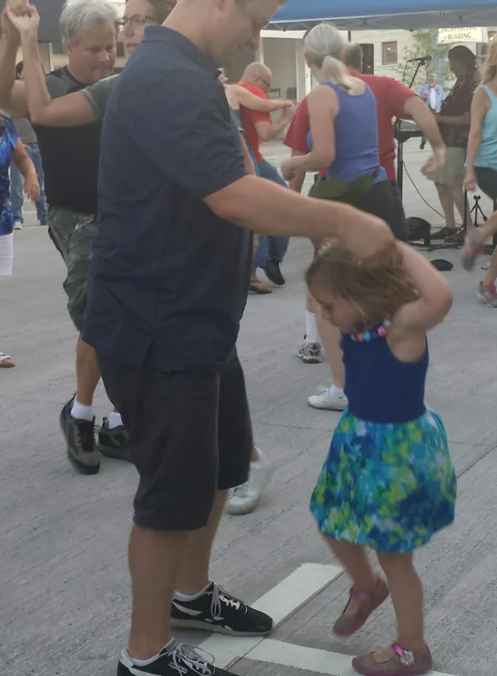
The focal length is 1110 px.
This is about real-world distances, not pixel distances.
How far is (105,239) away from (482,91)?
6.14 m

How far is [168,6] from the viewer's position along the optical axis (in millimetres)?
4460

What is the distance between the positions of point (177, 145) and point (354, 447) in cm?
91

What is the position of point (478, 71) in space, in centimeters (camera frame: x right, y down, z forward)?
(231, -268, 1107)

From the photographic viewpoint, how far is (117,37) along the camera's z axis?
4667mm

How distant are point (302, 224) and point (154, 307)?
1.56ft

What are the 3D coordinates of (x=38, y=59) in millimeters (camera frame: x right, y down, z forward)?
(-750, -993, 3939)

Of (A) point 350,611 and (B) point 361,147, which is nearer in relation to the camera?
(A) point 350,611

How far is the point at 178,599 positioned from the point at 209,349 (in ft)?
3.02

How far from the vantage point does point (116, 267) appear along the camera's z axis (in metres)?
2.77

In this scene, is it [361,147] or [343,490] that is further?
[361,147]

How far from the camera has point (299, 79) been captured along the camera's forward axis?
3553 centimetres

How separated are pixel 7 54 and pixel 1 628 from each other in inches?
79.5

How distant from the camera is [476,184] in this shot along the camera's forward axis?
8231mm

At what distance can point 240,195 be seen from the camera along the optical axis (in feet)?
8.11

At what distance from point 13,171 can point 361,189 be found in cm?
1000

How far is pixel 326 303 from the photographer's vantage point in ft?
9.22

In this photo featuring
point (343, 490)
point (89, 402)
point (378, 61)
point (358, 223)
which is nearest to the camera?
point (358, 223)

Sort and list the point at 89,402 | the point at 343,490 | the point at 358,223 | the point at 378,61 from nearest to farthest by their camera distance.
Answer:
the point at 358,223
the point at 343,490
the point at 89,402
the point at 378,61

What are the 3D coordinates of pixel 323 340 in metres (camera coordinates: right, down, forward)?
(0.36, 0.01, 5.27)

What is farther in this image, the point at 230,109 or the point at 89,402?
the point at 89,402

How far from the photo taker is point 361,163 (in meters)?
5.48

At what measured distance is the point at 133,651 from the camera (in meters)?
2.92
